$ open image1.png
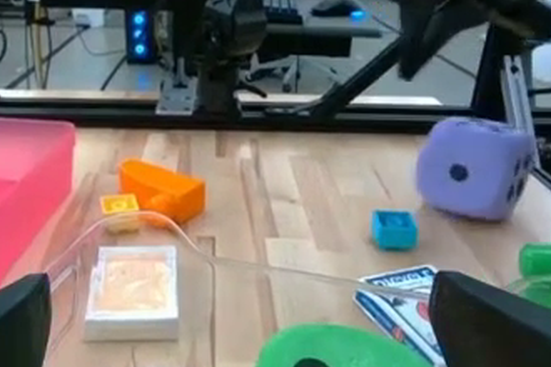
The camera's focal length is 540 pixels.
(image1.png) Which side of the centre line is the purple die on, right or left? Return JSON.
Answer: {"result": "right"}
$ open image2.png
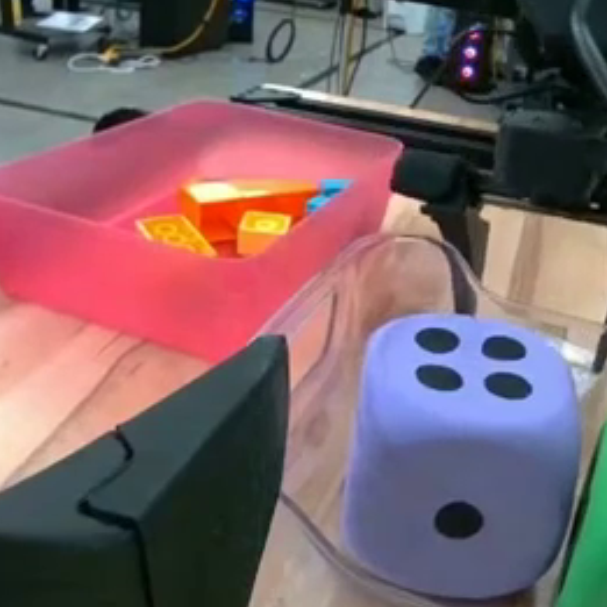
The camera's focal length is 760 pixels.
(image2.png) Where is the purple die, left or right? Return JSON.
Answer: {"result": "right"}
